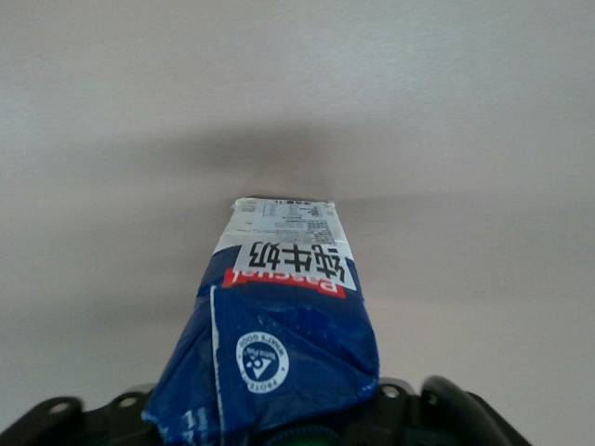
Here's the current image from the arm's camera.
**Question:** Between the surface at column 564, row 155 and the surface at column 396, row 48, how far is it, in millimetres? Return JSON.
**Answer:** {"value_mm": 144}

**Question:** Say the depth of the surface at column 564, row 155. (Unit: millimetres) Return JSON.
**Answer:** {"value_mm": 255}

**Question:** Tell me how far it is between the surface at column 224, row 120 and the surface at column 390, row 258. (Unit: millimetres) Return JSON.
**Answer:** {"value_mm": 163}

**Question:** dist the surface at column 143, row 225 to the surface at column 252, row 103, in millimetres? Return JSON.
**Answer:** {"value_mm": 128}

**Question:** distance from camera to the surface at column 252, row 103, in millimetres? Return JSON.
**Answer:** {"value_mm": 252}

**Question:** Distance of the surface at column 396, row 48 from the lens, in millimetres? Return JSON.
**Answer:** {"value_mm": 238}

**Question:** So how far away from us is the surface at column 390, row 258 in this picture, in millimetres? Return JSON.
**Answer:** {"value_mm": 284}

